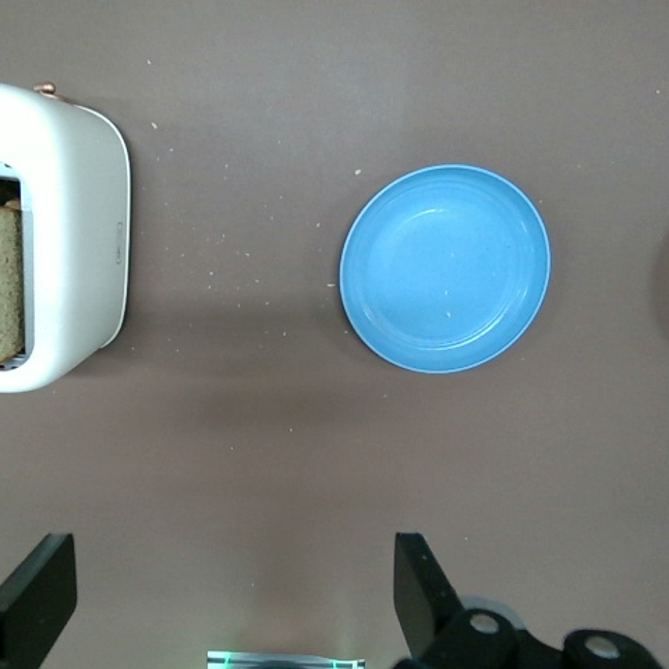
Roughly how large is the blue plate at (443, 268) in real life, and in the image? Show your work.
Actual size: about 20.0 cm
Edges: (339, 268), (551, 268)
Size in the image = 551 - 339 = 212 px
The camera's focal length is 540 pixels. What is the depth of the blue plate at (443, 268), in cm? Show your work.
Depth = focal length * actual size / size in the image = 540 * 20.0 / 212 = 50.9 cm
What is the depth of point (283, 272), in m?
0.54
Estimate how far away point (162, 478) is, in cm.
60.2
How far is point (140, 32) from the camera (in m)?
0.48
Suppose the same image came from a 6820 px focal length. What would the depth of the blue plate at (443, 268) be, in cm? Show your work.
Depth = focal length * actual size / size in the image = 6820 * 20.0 / 212 = 643.4 cm
